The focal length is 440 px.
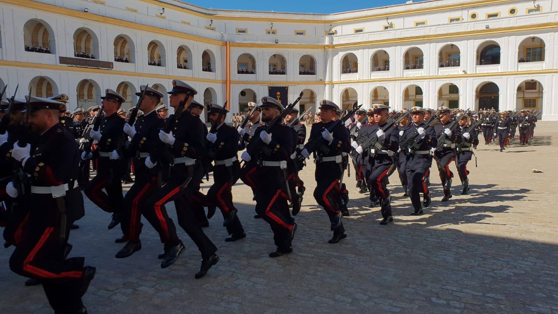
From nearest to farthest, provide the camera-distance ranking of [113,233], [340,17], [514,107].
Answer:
[113,233], [514,107], [340,17]

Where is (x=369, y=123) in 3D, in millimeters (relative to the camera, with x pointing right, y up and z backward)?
(1817, 666, -8758)

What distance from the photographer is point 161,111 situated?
34.3ft

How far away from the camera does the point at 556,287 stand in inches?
177

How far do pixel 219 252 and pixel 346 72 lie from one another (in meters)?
42.4

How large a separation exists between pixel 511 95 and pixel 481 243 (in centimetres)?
3801

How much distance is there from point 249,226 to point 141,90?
110 inches

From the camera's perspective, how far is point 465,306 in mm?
4066

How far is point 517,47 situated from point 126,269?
4129 cm

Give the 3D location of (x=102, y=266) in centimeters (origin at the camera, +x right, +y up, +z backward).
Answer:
(-210, -130, -520)

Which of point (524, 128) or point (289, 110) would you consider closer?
point (289, 110)

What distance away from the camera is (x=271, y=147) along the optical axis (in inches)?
220

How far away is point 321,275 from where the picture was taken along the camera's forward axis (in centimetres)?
491

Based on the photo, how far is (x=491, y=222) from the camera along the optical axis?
7273 mm

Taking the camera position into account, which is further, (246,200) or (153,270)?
(246,200)

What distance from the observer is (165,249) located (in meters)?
5.35

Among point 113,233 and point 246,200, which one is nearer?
point 113,233

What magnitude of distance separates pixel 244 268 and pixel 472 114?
24812mm

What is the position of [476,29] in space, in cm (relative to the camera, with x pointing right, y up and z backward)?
(1757, 1132, -3888)

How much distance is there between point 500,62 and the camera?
39688 mm

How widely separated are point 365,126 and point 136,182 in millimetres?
4620

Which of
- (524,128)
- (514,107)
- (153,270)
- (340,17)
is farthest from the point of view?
(340,17)

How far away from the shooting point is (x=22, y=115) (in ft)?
16.9
